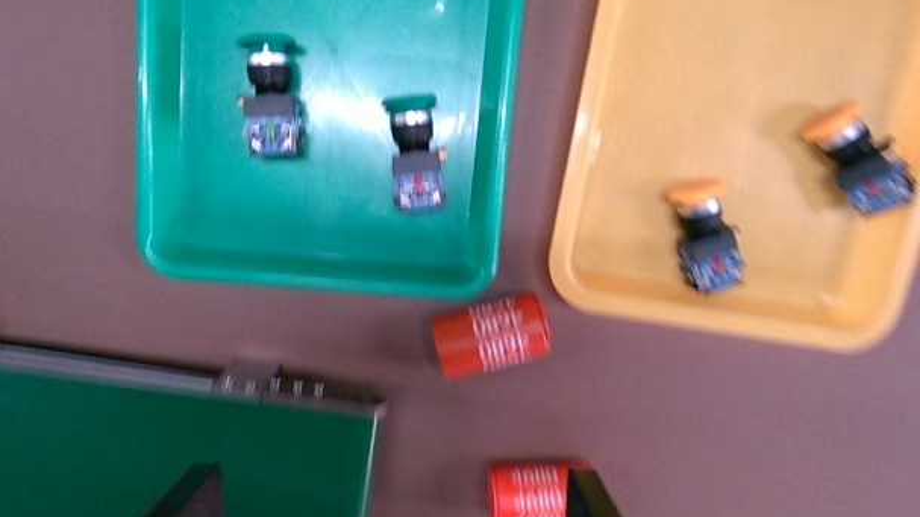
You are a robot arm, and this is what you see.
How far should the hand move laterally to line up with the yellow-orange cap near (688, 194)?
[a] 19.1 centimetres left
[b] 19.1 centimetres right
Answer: [b]
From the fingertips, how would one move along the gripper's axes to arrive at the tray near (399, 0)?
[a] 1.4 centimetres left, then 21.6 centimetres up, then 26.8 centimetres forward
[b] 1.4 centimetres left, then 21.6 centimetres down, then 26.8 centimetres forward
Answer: [a]
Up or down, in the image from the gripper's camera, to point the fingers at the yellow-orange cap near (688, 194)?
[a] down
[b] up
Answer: [b]
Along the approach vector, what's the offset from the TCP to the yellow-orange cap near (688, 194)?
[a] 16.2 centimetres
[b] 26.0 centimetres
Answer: [b]
